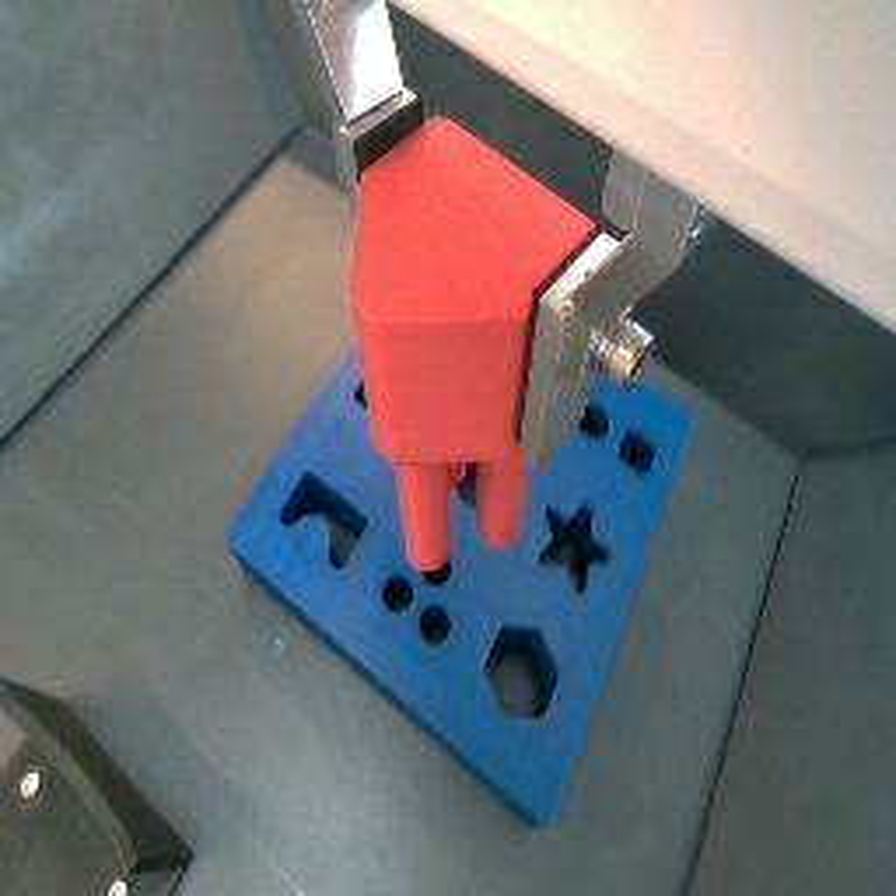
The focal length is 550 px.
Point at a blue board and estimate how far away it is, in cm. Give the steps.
Position in the image: (505, 659)
Edge pixels: (256, 487), (623, 615)
Span in pixels = √((623 - 256)² + (615 - 487)²) = 389 px
True span ≈ 23.8 cm
Distance from the camera = focal length · true span / span in pixels = 550 · 23.8 / 389 = 33.7 cm
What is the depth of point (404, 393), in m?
0.122
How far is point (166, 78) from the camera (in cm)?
46.9
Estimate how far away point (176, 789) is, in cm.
33.4
